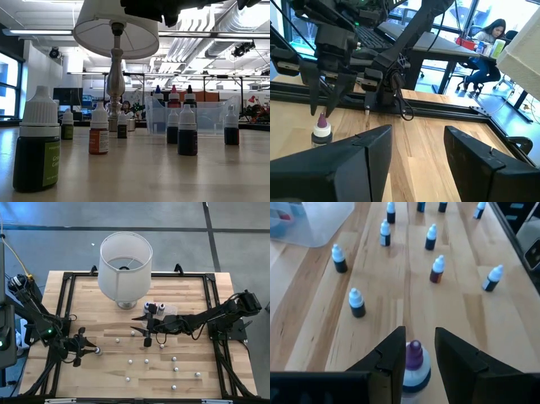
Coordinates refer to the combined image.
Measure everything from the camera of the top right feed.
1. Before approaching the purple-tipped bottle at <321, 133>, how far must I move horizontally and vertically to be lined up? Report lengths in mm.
Shift 146 mm left and 99 mm down.
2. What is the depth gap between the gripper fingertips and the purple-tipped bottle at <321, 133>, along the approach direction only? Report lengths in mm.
166 mm more.
